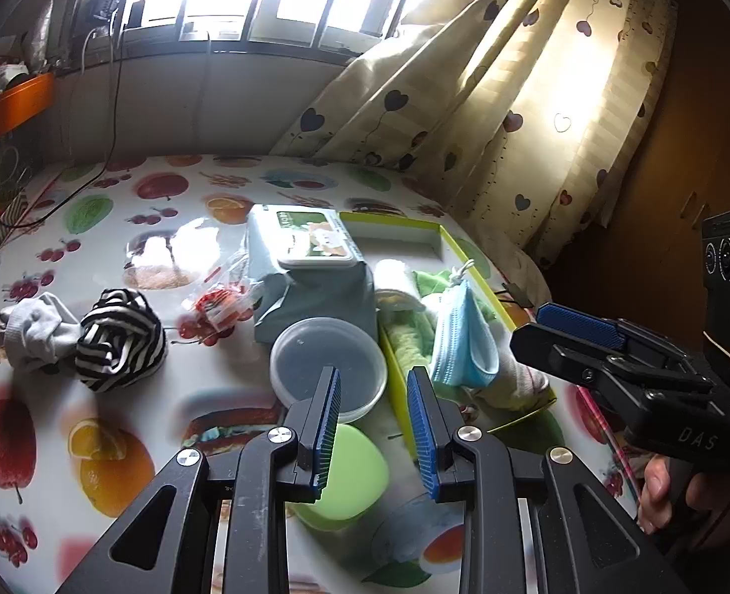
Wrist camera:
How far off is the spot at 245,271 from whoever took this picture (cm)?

24.6 centimeters

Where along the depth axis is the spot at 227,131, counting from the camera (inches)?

19.7 inches

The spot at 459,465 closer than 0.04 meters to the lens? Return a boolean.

false

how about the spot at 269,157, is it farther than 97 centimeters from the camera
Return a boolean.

false

